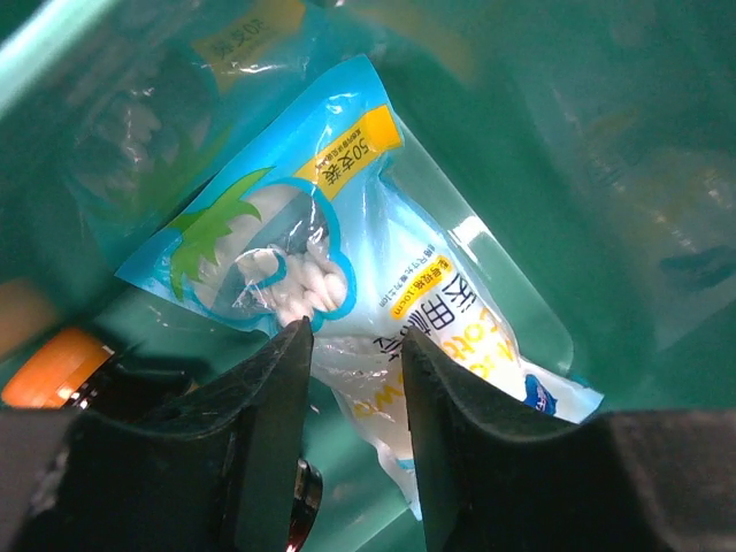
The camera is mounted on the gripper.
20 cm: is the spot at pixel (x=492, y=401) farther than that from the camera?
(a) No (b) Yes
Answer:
a
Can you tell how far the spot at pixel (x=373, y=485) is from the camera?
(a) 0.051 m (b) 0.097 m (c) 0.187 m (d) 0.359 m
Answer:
c
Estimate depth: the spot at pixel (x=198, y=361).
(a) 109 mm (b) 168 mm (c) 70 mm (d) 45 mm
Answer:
b
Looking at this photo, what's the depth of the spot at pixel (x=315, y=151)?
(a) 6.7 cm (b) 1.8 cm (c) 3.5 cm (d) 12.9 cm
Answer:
d
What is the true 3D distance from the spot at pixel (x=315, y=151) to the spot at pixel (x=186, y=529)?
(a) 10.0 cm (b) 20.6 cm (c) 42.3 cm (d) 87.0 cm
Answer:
a
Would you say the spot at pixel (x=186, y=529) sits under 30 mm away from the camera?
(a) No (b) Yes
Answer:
a
